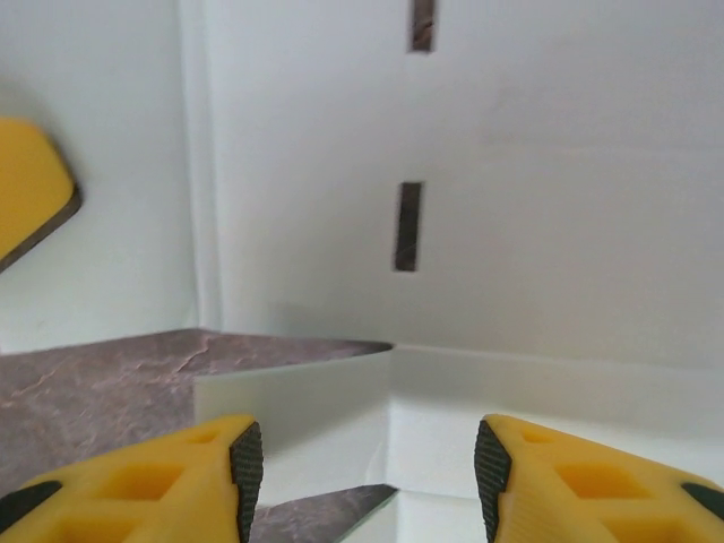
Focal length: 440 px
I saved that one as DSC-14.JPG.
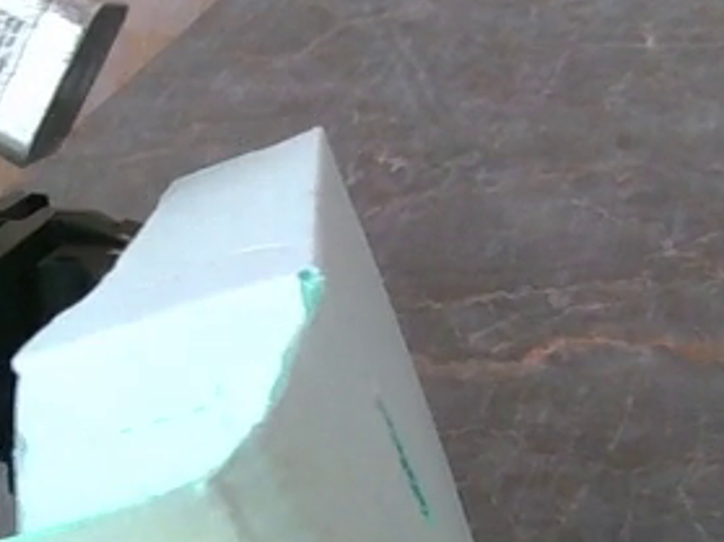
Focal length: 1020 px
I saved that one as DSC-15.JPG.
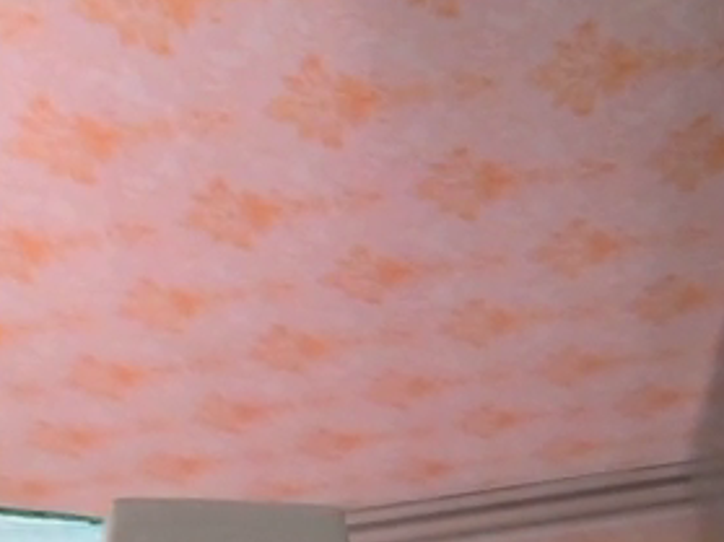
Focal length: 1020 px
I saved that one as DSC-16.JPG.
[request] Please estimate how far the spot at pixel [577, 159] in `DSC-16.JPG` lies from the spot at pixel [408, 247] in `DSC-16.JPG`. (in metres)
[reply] Approximately 0.111 m.
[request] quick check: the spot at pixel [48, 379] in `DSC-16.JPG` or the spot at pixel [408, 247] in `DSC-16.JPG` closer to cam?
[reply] The spot at pixel [408, 247] in `DSC-16.JPG`.
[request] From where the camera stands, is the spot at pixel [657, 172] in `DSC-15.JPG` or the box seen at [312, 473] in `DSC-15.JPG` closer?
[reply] The box seen at [312, 473] in `DSC-15.JPG`.
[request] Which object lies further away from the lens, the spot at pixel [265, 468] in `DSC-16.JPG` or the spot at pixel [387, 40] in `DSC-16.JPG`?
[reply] The spot at pixel [265, 468] in `DSC-16.JPG`.
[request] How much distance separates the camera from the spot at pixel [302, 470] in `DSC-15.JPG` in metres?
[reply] Approximately 0.094 m.
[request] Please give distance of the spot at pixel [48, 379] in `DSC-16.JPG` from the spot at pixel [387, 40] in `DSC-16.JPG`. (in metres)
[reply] Approximately 0.349 m.
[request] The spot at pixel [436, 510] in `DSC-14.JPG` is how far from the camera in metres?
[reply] Approximately 0.137 m.
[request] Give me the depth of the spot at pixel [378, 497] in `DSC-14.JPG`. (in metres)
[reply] Approximately 0.142 m.
